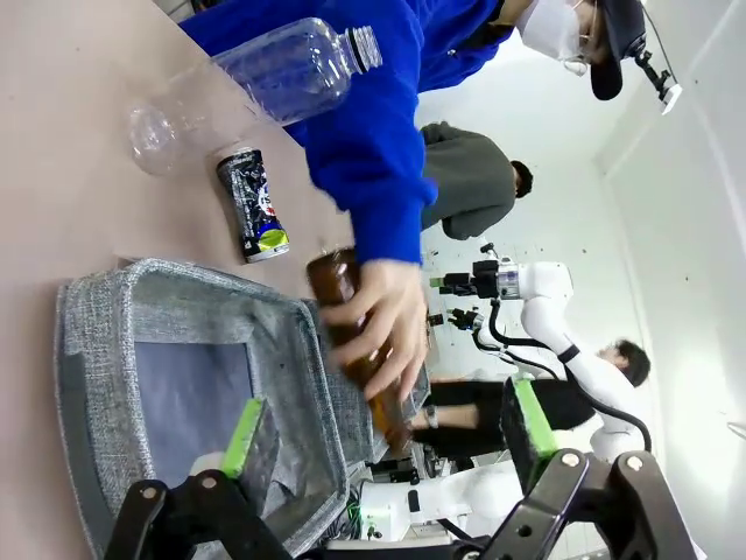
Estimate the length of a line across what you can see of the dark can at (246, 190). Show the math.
Physical size ≈ 12.6 cm
Edge pixels: (235, 153), (268, 258)
Apparent size = √((268 − 235)² + (258 − 153)²) = 110 px
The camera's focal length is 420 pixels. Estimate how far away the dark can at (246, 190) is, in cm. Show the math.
Depth = focal length × physical size / apparent size = 420 × 12.6 / 110 = 48.1 cm
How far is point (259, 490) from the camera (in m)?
0.11
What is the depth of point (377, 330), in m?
0.35
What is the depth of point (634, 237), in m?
3.25
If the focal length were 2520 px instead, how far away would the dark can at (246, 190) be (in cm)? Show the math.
Depth = focal length × physical size / apparent size = 2520 × 12.6 / 110 = 288.7 cm
